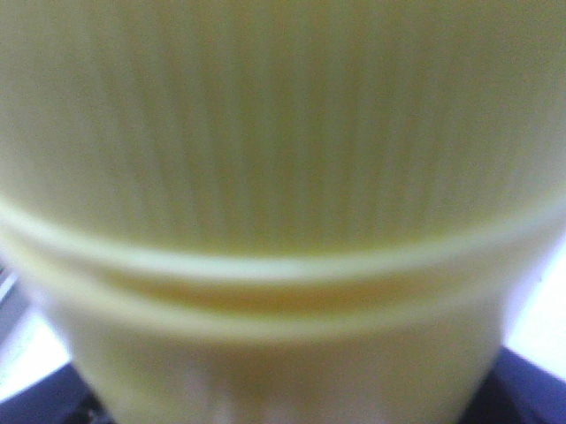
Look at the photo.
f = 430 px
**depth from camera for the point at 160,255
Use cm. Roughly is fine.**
19

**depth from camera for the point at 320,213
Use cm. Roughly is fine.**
13

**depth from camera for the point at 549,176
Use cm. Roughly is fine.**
22

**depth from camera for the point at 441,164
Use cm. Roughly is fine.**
12

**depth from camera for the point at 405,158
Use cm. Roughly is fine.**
12

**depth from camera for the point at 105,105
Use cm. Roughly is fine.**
14

